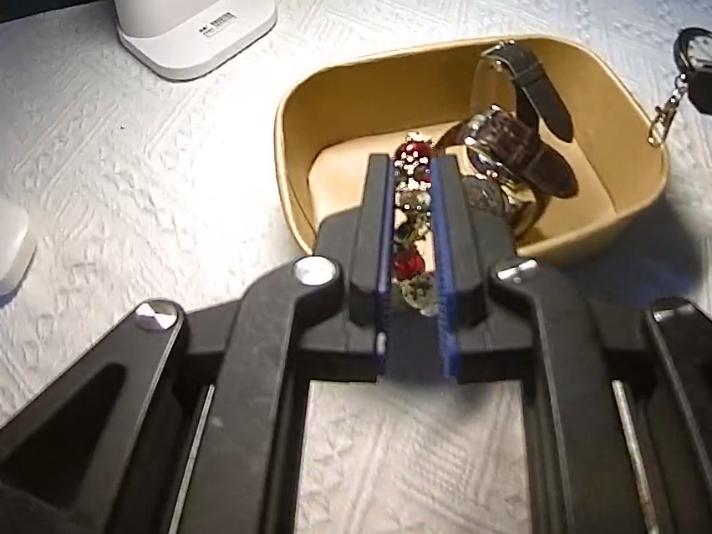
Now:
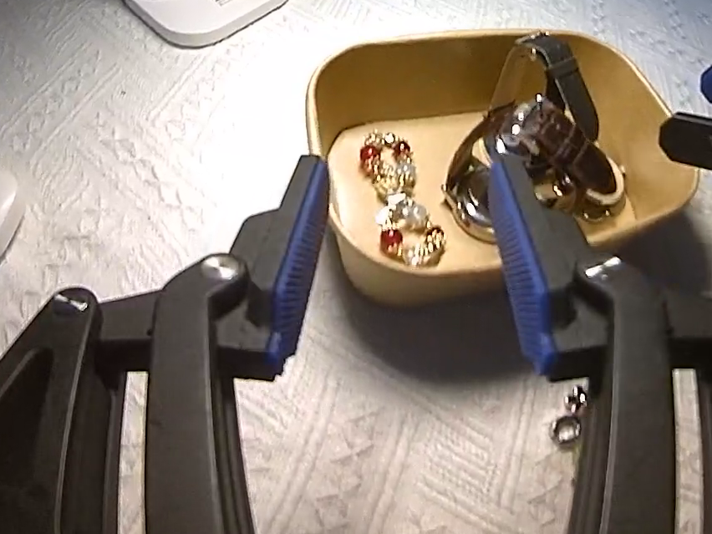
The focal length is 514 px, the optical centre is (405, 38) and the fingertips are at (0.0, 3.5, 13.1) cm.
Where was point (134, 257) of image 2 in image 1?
[135, 279]
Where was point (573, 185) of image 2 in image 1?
[534, 188]
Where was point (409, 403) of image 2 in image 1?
[387, 405]
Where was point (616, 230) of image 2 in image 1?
[598, 224]
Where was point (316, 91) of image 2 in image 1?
[284, 116]
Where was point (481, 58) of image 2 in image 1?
[454, 69]
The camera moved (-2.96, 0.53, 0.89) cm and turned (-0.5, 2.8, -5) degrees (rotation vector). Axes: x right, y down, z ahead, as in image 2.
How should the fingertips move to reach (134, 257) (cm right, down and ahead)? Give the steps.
In image 1: (135, 279)
Lens distortion: too large to triangulate
Depth ≈ 18.6 cm
Right of the camera ≈ -11.8 cm
Down from the camera ≈ 9.5 cm
Offset = (right, down, depth) - fingertips = (-11.8, 9.5, 18.6) - (0.0, 3.5, 13.1) = (-11.8, 6.0, 5.5) cm
Between the fingers? no
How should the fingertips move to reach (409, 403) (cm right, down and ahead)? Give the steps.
In image 1: (387, 405)
Lens distortion: too large to triangulate
Depth ≈ 16.0 cm
Right of the camera ≈ 0.1 cm
Down from the camera ≈ 13.9 cm
Offset = (right, down, depth) - fingertips = (0.1, 13.9, 16.0) - (0.0, 3.5, 13.1) = (0.1, 10.4, 2.9) cm
Between the fingers? no
